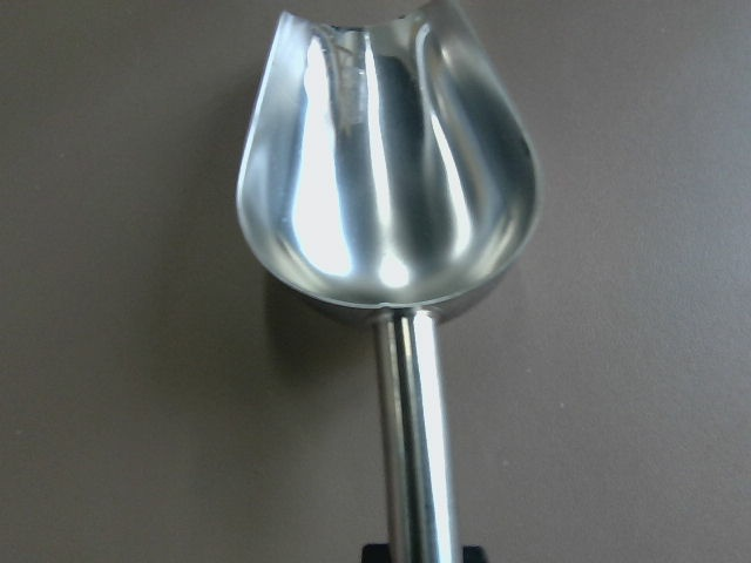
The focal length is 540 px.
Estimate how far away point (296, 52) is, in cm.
22.1
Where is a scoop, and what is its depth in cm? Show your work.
Location: (387, 184)
Edge pixels: (249, 243), (483, 294)
Apparent size = sqrt((483 - 249)^2 + (294 - 243)^2) = 239 px
Actual size: about 8.0 cm
Distance from the camera = focal length * actual size / apparent size = 540 * 8.0 / 239 = 18.1 cm
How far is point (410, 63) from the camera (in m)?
0.21
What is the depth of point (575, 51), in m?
0.23
